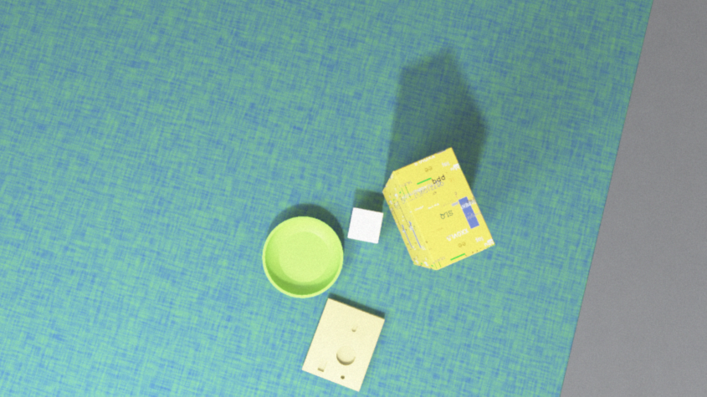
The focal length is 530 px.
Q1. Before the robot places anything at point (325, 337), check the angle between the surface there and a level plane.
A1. Roughly 0 deg

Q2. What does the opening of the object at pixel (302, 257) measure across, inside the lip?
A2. Roughly 8.9 centimeters

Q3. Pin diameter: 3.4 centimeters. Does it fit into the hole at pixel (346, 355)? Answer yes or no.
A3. No

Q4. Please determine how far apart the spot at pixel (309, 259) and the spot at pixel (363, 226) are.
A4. Roughly 8.2 centimeters

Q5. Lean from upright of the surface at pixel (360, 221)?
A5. Roughly 90 deg

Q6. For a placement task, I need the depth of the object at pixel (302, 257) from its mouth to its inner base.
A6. Roughly 1.8 centimeters

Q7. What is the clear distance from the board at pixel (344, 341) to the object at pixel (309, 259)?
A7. Roughly 1.3 centimeters

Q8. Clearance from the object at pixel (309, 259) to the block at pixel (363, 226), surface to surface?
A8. Roughly 1.0 centimeters

